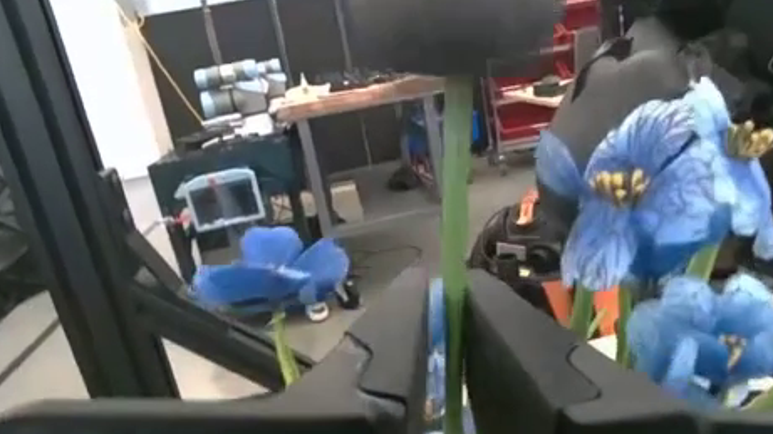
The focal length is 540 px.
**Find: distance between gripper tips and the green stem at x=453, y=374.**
19 mm.

